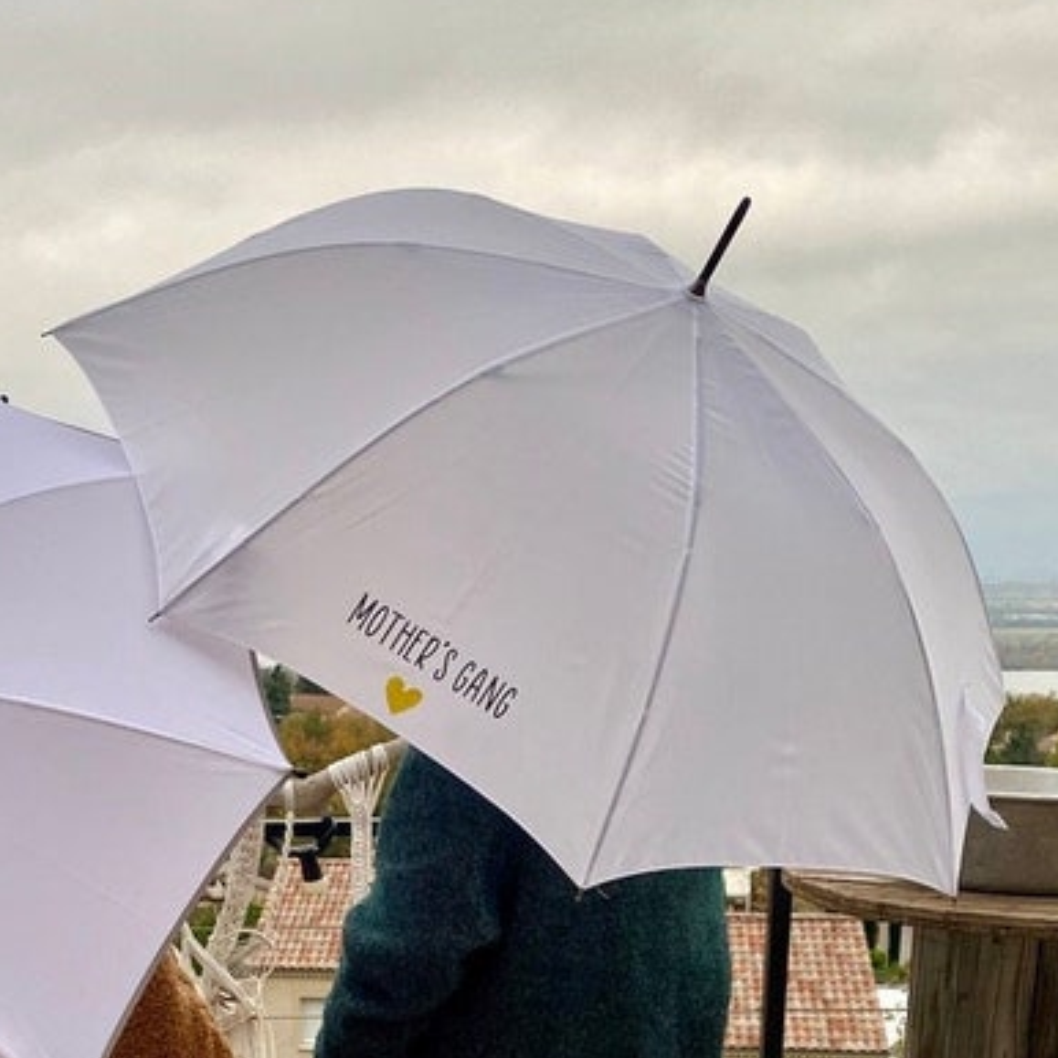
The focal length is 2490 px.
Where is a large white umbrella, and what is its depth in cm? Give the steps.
Location: (566, 535)
Opposite edges: (113, 305), (977, 766)
Size in pixels = √((977 - 113)² + (766 - 305)²) = 979 px
Real size ≈ 103.3 cm
Depth = focal length · real size / size in pixels = 2490 · 103.3 / 979 = 262.7 cm
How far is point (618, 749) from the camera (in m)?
2.553
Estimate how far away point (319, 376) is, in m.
2.718
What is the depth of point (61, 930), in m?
2.583
